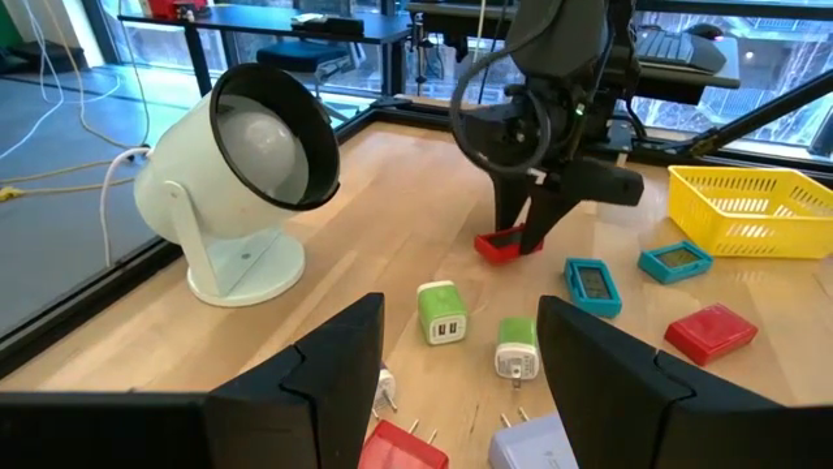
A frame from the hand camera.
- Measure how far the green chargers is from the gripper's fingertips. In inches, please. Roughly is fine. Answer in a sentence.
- The separation between the fingertips and the green chargers measures 8in.
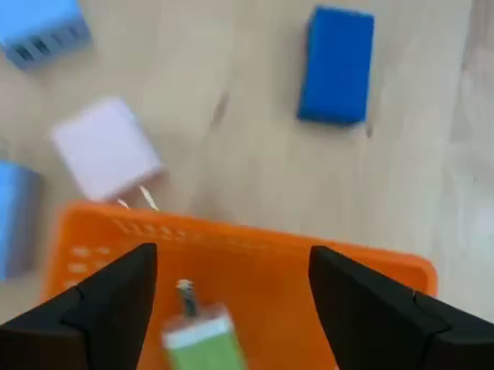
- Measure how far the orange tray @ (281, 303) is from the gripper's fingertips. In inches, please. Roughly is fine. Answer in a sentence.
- The separation between the fingertips and the orange tray @ (281, 303) measures 4in.
